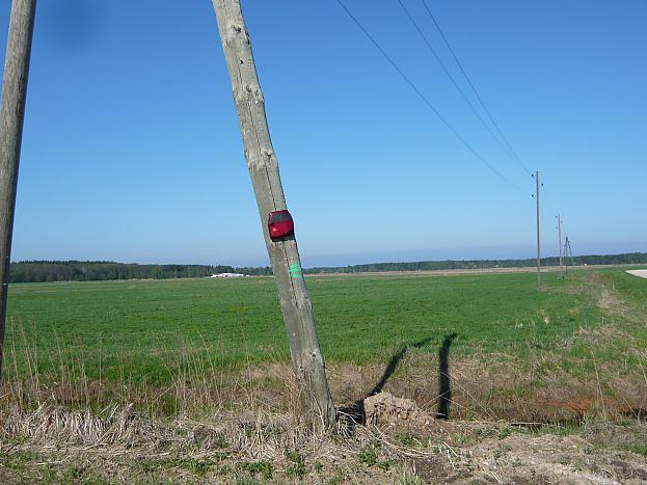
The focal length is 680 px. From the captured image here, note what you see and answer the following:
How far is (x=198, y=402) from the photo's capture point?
26.6ft

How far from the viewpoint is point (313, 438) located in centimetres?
581

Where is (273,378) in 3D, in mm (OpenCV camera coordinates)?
(-974, 2661, 13299)

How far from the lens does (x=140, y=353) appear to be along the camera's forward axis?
17.3m

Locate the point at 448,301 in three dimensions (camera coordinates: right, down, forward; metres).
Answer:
(7.87, 3.74, 42.83)

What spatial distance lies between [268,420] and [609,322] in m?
20.7

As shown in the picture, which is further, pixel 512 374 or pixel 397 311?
pixel 397 311

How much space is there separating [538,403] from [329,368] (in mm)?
4661

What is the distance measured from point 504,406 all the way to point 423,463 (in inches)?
253

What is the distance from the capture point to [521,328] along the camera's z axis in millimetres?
22591

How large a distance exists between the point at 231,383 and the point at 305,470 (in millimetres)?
5949

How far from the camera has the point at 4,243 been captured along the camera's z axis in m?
7.11

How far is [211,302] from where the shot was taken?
50147 mm

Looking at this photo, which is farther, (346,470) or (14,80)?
(14,80)

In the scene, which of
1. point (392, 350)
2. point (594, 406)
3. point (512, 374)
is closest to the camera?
point (594, 406)

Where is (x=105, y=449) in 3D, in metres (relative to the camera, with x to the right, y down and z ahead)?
(-1.86, 1.77, 5.82)

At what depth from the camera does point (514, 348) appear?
55.7 ft

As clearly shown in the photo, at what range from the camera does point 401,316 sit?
102ft

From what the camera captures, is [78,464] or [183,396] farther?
[183,396]

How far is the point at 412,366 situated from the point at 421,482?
32.6ft

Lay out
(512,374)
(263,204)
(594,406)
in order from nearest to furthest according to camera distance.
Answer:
(263,204) < (594,406) < (512,374)

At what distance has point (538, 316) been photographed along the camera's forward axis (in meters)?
28.5

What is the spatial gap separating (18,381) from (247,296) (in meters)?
52.8
